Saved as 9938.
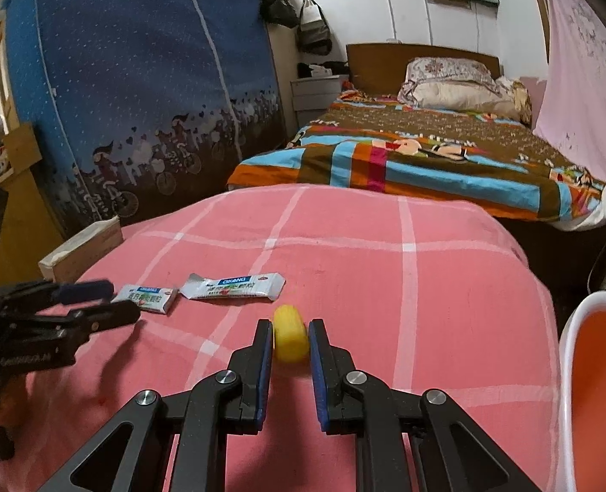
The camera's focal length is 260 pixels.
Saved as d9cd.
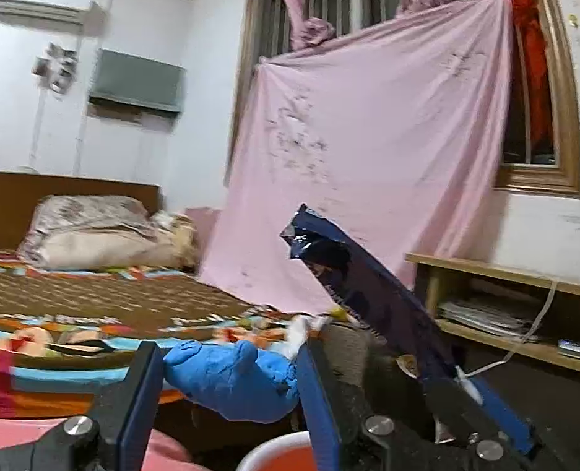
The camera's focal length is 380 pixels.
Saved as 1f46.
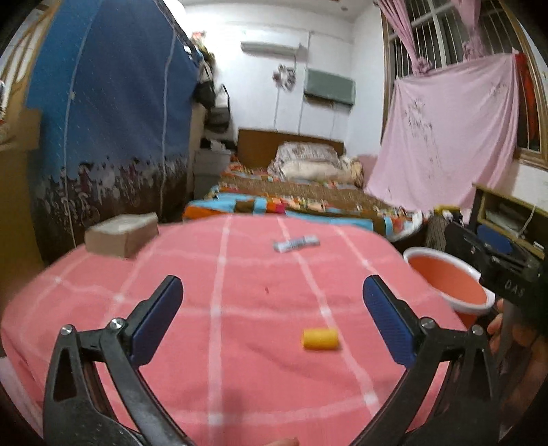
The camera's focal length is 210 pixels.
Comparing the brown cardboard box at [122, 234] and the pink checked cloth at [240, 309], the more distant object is the brown cardboard box.
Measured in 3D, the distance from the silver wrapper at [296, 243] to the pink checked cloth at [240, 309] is 17 centimetres.
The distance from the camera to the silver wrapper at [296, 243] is 33 centimetres.
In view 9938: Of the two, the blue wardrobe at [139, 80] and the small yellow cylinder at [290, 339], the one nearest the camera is the small yellow cylinder.
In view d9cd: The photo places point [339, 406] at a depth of 8 centimetres.
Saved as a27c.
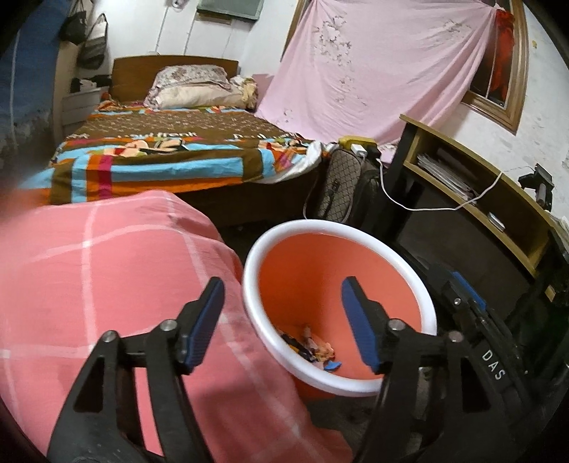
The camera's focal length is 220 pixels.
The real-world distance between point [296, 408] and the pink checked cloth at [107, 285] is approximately 17 centimetres.
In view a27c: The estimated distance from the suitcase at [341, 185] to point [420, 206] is 41 centimetres.
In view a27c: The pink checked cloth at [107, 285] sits 13 centimetres from the camera.
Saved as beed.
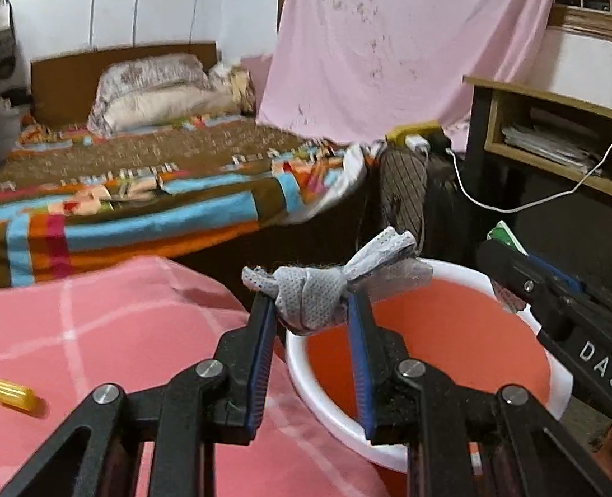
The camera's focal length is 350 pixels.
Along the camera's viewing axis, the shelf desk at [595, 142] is 51 centimetres out.
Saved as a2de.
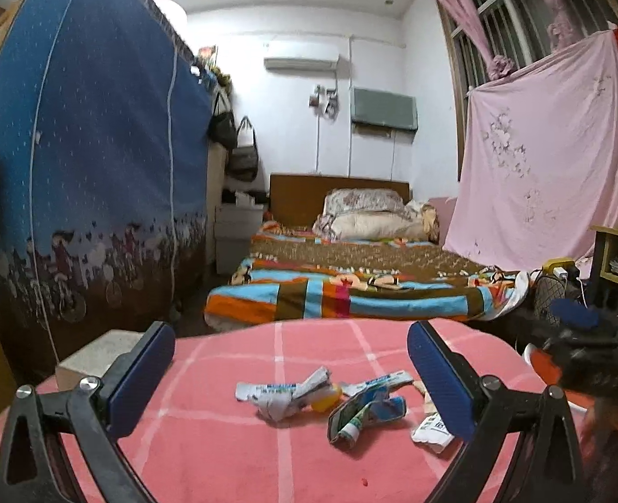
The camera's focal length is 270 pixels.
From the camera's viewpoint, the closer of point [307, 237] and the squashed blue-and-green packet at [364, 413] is the squashed blue-and-green packet at [364, 413].
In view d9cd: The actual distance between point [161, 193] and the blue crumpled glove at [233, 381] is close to 287 centimetres.
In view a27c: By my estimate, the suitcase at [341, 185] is 80 centimetres from the camera.
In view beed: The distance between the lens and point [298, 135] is 147 centimetres.
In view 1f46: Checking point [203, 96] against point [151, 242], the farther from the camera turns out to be point [203, 96].
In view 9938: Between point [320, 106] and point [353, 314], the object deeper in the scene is point [320, 106].
